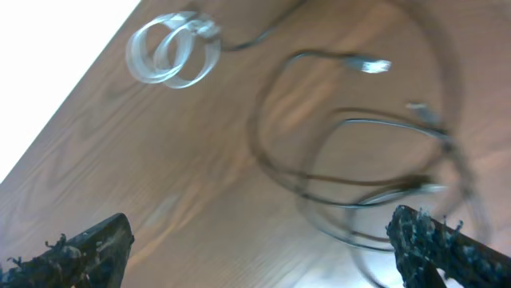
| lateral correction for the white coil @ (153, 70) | Left. |
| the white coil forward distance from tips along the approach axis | 379 mm. |
